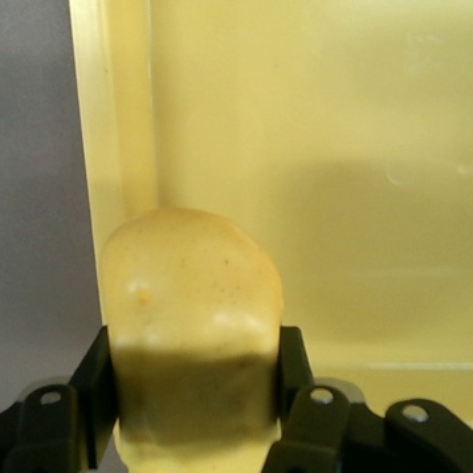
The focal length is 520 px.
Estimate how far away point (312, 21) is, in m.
0.224
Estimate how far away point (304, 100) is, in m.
0.235
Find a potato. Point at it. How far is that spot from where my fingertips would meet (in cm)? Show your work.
Where the fingertips would meet: pixel (201, 375), depth ≈ 16.4 cm
Potato: pixel (190, 315), depth ≈ 12.8 cm
Ahead = object depth - fingertip depth = 12.8 - 16.4 = -3.6 cm
Right of the fingertips ≈ 0.0 cm
Down from the fingertips ≈ -2.9 cm
Distance = √(ahead² + right² + down²) = √((-3.6)² + 0.0² + (-2.9)²) = 4.6 cm
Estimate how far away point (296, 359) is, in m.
0.137
